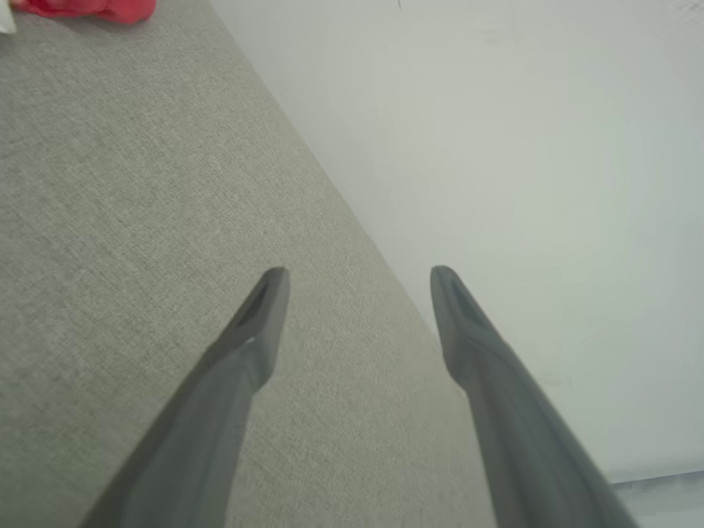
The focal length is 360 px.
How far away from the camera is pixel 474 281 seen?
71.9 cm

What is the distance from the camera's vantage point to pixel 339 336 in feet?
1.010

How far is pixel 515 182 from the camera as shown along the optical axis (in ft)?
1.945

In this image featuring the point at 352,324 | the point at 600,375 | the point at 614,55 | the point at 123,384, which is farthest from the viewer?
the point at 600,375

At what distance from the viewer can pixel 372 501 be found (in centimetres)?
26.6

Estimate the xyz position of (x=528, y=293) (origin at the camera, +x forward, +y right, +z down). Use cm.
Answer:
(71.0, 35.9, 6.1)

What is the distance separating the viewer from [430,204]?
2.109ft

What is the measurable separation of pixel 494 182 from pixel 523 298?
0.266 metres

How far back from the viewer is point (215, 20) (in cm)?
35.7

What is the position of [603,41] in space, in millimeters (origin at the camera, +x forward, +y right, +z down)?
(461, 355, -315)

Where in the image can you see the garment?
(87, 8)

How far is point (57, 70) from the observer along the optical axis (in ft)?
0.610

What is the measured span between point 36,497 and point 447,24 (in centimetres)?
61.2

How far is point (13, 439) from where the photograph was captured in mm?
128

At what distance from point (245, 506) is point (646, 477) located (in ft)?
4.211

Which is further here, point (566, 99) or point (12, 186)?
point (566, 99)

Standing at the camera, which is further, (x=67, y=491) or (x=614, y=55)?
(x=614, y=55)

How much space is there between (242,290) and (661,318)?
84.2 cm
